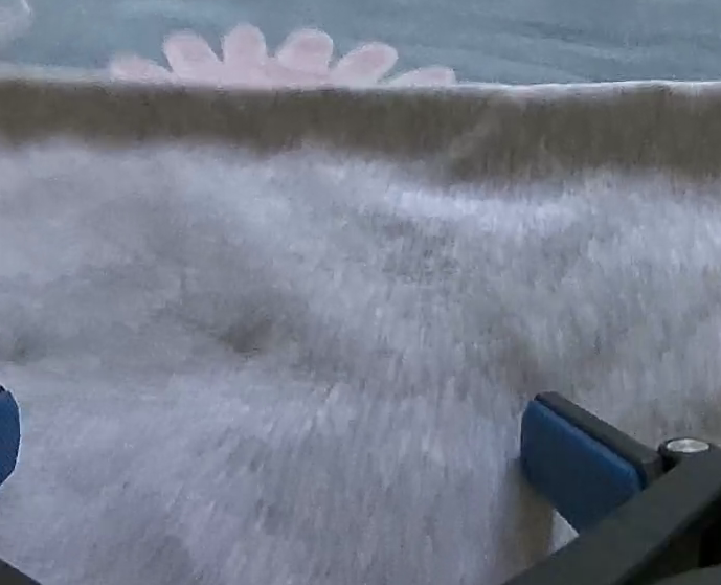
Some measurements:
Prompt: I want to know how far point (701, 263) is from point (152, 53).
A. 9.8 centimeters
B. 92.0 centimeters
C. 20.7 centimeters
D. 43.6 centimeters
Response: C

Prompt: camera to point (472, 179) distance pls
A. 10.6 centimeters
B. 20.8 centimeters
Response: B

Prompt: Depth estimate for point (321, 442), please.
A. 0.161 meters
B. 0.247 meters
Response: A

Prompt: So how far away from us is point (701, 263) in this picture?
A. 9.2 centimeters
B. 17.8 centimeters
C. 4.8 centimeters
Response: B

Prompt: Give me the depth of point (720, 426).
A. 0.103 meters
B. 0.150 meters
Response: B

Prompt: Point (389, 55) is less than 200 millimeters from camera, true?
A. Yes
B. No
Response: B

